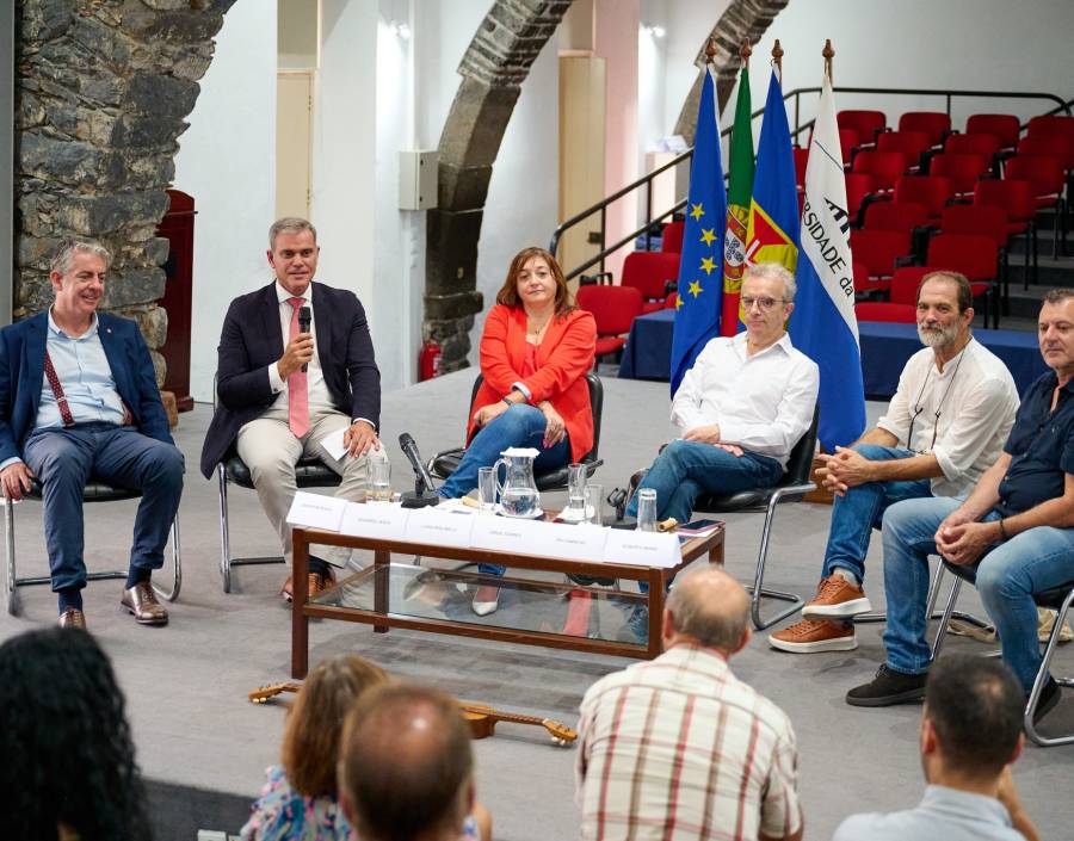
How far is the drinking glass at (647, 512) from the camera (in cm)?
406.6
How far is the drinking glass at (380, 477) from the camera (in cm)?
428.1
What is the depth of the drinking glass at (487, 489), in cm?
425.0
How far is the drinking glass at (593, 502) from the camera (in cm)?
417.2
